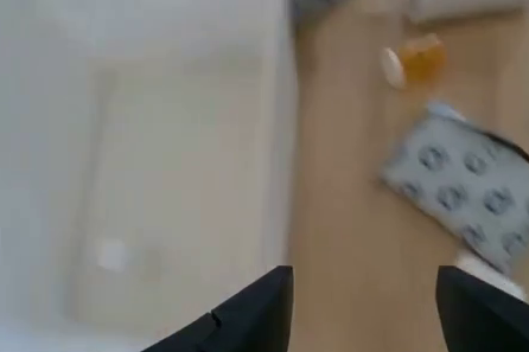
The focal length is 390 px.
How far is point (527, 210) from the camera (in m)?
0.404
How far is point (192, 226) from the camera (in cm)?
47.4
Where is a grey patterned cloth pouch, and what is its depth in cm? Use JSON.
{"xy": [463, 172], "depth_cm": 41.7}
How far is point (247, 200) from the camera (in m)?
0.475
